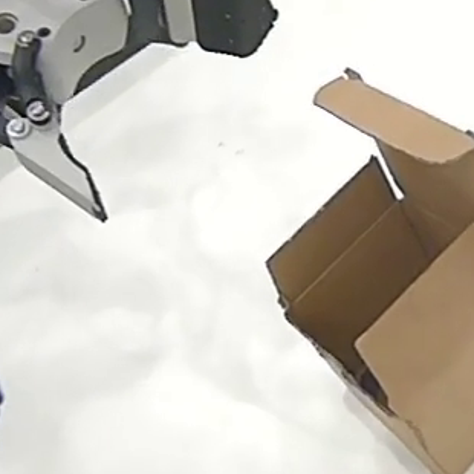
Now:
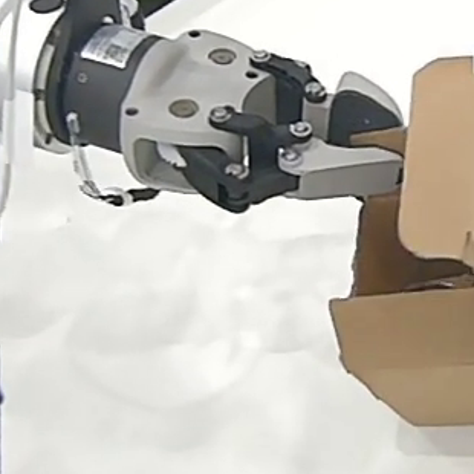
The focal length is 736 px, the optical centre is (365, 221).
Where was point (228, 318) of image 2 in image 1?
[198, 349]
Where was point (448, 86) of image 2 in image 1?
moved
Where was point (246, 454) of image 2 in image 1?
out of view
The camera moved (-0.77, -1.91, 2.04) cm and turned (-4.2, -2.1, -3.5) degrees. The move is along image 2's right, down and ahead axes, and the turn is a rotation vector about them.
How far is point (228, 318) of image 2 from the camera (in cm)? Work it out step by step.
Same point in image 1: (198, 349)
Lens distortion: small
Without the rotation = (198, 349) rotated by (4.2, 2.1, 3.5) degrees = (222, 284)
Parallax in y = 284 − 318 = -34 px
Pixels from centre = 284 − 221 = 63 px
Depth = (focal length × move down − pixels from centre × move ahead) / parallax = (736 × (-1.91) − 63 × 2.04) / (-34) = (-1405.76 − 128.52) / (-34) = -1534.28 / (-34) = 45.1 cm
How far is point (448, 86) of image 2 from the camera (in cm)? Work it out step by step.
Same point in image 1: it moved, so can't triangulate
Estimated depth ≈ 25.9 cm
